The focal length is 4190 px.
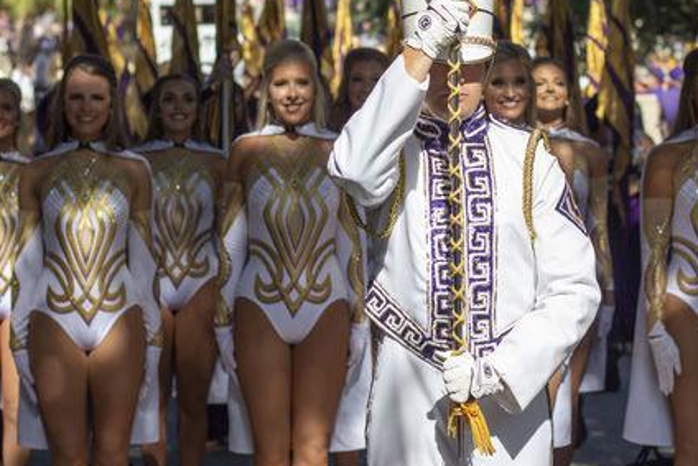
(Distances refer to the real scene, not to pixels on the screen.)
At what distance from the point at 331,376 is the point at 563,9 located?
10.1 meters

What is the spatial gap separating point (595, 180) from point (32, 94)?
4215 cm

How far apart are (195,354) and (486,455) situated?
745 cm

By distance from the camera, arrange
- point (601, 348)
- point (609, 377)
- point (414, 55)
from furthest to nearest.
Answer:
point (609, 377)
point (601, 348)
point (414, 55)

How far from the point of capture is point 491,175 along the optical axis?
36.1 ft

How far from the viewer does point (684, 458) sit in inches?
618

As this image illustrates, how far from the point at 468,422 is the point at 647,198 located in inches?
211

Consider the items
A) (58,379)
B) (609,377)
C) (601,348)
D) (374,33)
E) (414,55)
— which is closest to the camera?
(414,55)

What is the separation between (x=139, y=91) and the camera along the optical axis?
27.3m

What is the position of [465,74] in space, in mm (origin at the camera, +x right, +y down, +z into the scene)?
(303, -413, 10939)

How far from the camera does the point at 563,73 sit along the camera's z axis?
18.5 m

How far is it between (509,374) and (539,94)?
7.86 metres

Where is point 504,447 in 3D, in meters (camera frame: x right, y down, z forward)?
(0.40, 0.55, 10.85)

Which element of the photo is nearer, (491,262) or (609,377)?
(491,262)

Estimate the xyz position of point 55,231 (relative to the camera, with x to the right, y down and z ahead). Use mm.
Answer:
(-1043, -6, 14881)

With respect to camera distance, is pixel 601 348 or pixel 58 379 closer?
pixel 58 379

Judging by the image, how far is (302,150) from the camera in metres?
15.5

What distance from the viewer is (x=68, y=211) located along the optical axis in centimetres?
1488

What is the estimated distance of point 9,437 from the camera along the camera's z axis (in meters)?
17.6

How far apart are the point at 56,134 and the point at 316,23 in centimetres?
1219

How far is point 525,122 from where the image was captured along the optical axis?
53.6ft

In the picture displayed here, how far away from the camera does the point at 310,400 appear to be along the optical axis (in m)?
15.2

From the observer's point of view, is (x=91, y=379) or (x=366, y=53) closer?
(x=91, y=379)
